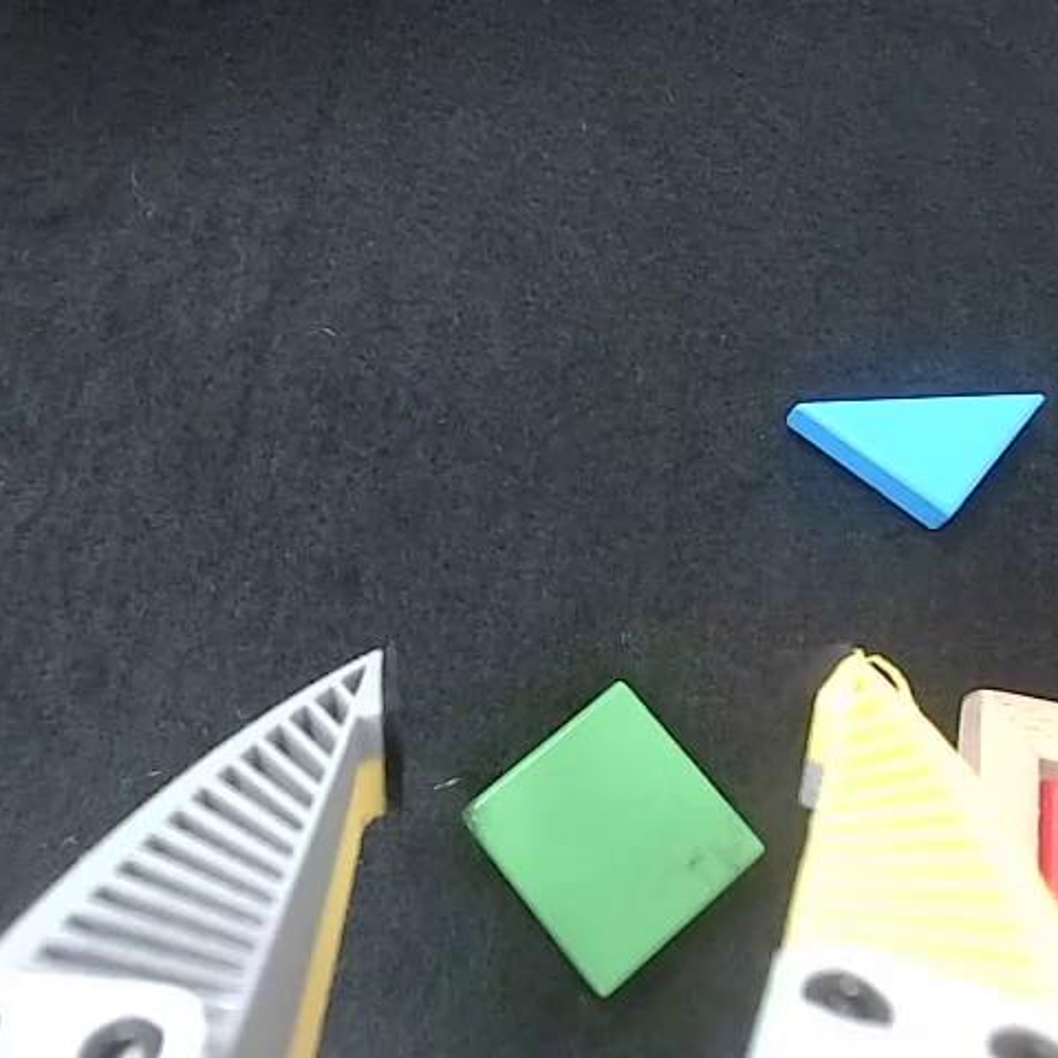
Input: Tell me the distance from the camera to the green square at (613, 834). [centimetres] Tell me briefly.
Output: I'd say 16.1 cm.
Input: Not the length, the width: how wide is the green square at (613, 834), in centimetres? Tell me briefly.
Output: Just about 3.6 cm.
